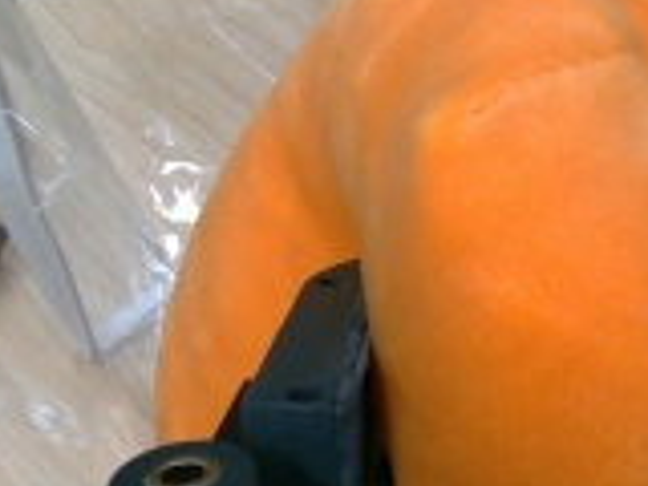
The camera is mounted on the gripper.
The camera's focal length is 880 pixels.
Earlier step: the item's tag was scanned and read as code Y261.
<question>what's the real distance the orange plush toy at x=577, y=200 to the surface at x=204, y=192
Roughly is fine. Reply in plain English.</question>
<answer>Going straight from the orange plush toy at x=577, y=200 to the surface at x=204, y=192 covers 280 millimetres.</answer>
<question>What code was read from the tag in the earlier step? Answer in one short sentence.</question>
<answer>The tag was read as code Y261.</answer>
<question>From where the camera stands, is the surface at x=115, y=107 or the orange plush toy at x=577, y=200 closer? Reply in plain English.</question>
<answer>Weighing the surface at x=115, y=107 against the orange plush toy at x=577, y=200 for camera distance, the nearer is the orange plush toy at x=577, y=200.</answer>
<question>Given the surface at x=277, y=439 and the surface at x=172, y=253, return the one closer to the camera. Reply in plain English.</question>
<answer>Between the surface at x=172, y=253 and the surface at x=277, y=439, the nearer to the camera turns out to be the surface at x=277, y=439.</answer>
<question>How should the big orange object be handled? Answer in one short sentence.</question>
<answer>Grip it gently but firmly, since it looks soft and could be squashed.</answer>
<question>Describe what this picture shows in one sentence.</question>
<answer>A close-up view shows a black gripper part against a large, rounded orange object, with shiny clear plastic over a light wood-grain surface on the left.</answer>
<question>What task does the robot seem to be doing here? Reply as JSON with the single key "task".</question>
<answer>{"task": "gripping or reaching for a soft-looking orange object"}</answer>
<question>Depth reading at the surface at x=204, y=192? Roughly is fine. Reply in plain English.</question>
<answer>Looking through the camera, the surface at x=204, y=192 is about 344 millimetres away.</answer>
